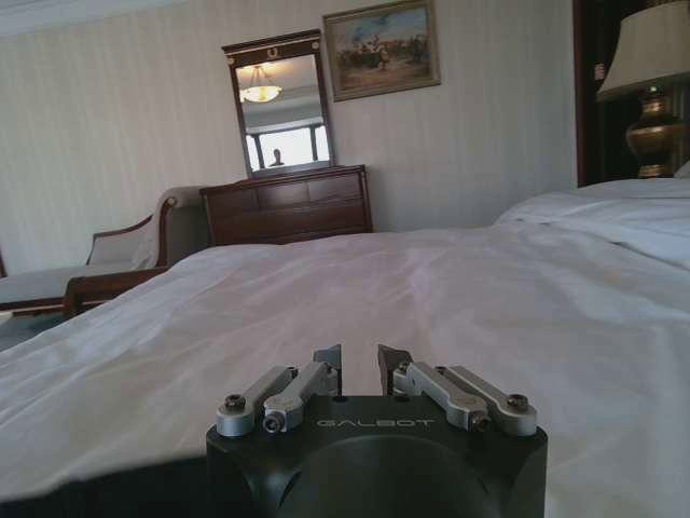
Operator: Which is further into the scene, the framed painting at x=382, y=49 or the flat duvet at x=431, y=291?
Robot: The framed painting, I'd say.
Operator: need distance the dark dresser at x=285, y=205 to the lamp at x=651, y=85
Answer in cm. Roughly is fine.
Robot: Just about 204 cm.
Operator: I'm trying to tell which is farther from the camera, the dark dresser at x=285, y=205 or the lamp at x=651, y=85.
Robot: That's the dark dresser.
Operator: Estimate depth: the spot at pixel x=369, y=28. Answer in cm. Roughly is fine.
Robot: Somewhere near 302 cm.
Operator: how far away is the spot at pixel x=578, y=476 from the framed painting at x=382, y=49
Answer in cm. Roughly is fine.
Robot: It comes to 325 cm.
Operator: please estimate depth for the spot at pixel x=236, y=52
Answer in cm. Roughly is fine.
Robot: I'd say 306 cm.
